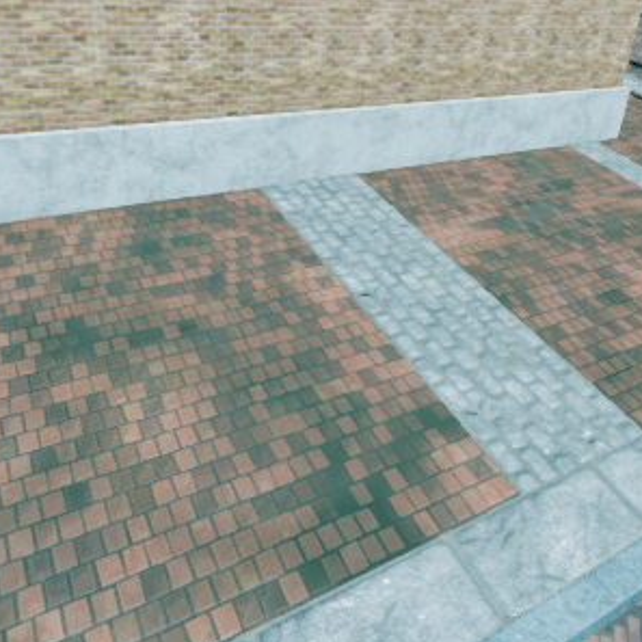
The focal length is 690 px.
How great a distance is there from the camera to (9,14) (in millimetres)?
6439

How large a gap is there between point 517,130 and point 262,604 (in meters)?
7.50

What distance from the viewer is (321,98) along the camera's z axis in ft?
26.6

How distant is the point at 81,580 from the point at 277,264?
3369 mm

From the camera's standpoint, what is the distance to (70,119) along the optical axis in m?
7.20

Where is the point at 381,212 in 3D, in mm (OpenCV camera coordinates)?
(724, -1274, 7958)

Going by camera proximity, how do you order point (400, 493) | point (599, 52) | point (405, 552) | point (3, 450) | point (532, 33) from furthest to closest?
point (599, 52) > point (532, 33) > point (3, 450) > point (400, 493) > point (405, 552)

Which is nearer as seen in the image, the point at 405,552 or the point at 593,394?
the point at 405,552

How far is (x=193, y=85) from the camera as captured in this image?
7.44m

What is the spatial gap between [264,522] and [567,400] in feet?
8.21

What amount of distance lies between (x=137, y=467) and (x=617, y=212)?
6.35 metres

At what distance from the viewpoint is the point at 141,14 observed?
6.82m

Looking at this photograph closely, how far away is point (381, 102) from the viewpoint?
8.48 m

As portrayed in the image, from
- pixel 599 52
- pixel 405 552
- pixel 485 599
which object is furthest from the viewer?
pixel 599 52

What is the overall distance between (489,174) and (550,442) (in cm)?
490

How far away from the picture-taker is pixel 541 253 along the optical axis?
24.3 ft

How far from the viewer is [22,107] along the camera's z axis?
697 centimetres

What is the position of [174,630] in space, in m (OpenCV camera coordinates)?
(-0.70, 1.56, 4.18)

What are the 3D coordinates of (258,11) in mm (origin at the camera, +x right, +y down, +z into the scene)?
(-661, -3311, 7216)

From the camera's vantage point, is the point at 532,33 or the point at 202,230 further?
the point at 532,33

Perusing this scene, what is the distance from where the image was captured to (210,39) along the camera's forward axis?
722cm

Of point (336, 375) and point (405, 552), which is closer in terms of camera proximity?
point (405, 552)

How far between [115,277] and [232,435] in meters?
2.28
